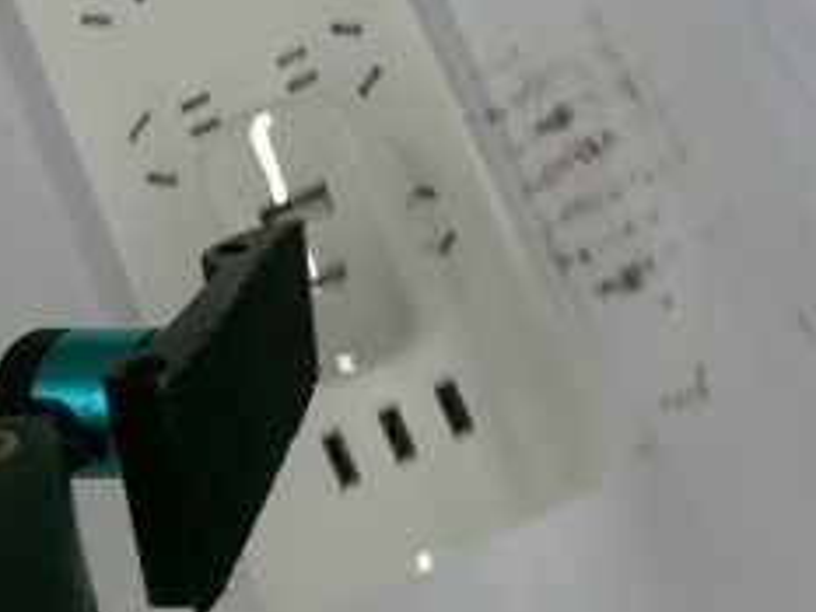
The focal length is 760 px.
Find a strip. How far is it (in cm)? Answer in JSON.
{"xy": [197, 12], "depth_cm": 17.9}
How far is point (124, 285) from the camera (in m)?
0.205
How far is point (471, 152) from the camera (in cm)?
17.4
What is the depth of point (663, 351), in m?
0.196
